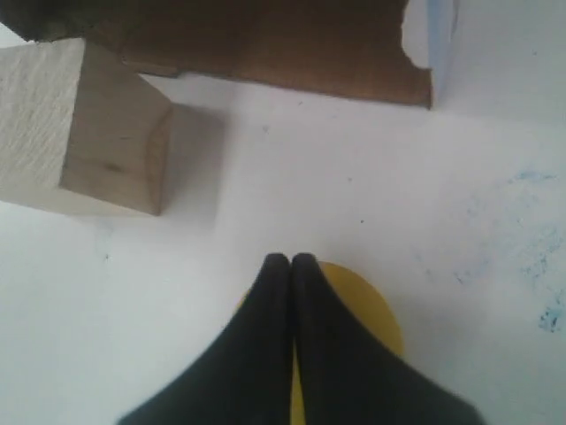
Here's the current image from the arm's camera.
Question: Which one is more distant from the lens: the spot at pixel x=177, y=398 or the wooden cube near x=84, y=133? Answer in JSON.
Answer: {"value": "wooden cube near x=84, y=133"}

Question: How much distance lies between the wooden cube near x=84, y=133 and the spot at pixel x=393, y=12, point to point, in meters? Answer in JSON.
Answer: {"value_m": 0.142}

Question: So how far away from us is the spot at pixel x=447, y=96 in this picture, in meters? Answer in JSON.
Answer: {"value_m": 0.185}

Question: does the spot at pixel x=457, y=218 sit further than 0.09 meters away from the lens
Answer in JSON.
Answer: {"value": true}

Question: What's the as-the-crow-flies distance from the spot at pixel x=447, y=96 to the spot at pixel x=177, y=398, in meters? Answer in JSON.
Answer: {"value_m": 0.163}

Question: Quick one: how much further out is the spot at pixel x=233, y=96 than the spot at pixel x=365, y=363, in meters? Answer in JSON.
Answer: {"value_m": 0.141}

